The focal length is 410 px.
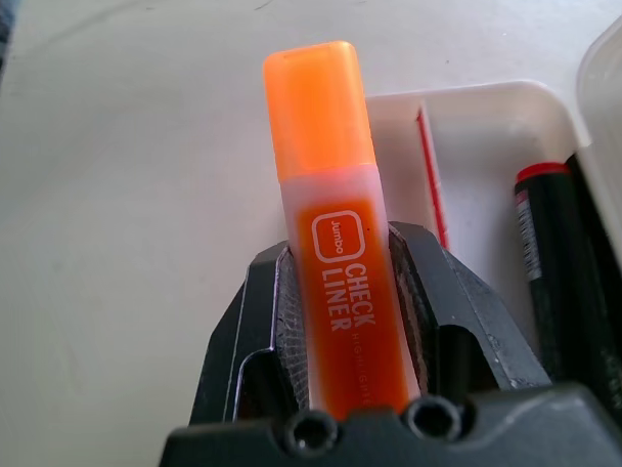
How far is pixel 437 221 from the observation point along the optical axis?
0.140 m

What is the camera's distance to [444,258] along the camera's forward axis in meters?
0.079

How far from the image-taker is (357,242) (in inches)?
3.65

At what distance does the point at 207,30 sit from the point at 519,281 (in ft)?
0.580

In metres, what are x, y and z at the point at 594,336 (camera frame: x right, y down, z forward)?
(0.079, 0.029, 0.112)

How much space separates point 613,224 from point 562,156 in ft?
0.105

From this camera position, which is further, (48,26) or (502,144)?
(48,26)

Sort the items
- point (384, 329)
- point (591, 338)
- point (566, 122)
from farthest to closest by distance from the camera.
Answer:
1. point (566, 122)
2. point (591, 338)
3. point (384, 329)

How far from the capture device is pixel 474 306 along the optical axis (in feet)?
0.218

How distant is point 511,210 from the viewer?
14.8cm

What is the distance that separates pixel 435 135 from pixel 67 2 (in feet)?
0.657

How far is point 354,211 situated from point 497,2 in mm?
169

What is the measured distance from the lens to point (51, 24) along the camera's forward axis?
0.654 feet

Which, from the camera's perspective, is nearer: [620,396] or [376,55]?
[620,396]

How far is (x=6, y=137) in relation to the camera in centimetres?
17.3

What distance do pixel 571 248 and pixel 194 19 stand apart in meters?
0.191

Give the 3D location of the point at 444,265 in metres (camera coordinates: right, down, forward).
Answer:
(0.025, 0.006, 0.076)

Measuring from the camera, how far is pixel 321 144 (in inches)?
3.77

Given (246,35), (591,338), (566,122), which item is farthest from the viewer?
(246,35)

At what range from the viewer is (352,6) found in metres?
0.196

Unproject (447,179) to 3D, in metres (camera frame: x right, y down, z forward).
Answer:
(0.052, -0.020, 0.154)

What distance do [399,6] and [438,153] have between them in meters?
0.088
